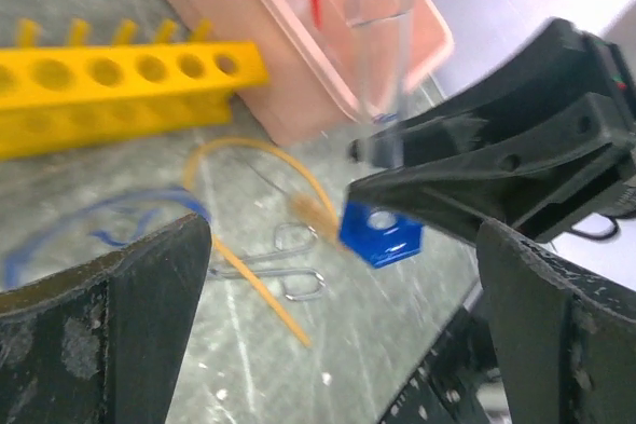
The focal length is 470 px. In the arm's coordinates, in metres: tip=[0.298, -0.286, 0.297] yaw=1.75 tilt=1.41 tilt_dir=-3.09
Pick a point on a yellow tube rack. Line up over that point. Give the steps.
Yellow tube rack: pixel (24, 100)
Going straight down, the gripper lands at: (112, 325)
Gap right in the picture: about -0.099 m
Gap up in the picture: about 0.107 m
Picture right, in the arm's axes = (cos(yaw), sin(yaw)) = (cos(1.75), sin(1.75)) = (-0.178, 0.984)
Picture up, in the arm's axes = (-sin(yaw), cos(yaw)) = (-0.984, -0.178)
Move = gap right * picture right + gap up * picture up = -0.099 * (-0.178, 0.984) + 0.107 * (-0.984, -0.178) = (-0.088, -0.116) m
Target = tip + move = (0.298, -0.286) + (-0.088, -0.116) = (0.210, -0.402) m
Distance to move = sqrt((-0.088)^2 + (-0.116)^2) = 0.146 m
Lined up before moving (within 0.02 m)? 0.146 >= 0.02, so no
